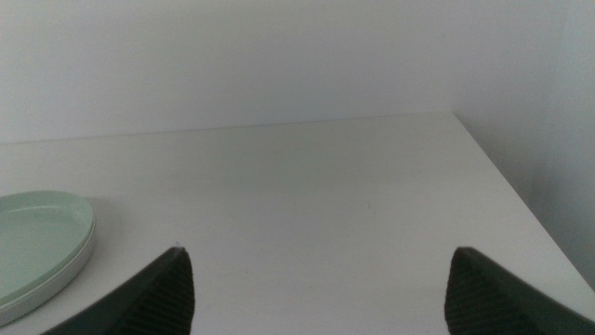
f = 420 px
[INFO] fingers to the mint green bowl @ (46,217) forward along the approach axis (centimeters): 30
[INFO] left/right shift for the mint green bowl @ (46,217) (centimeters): left by 27
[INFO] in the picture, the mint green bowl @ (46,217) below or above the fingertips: above
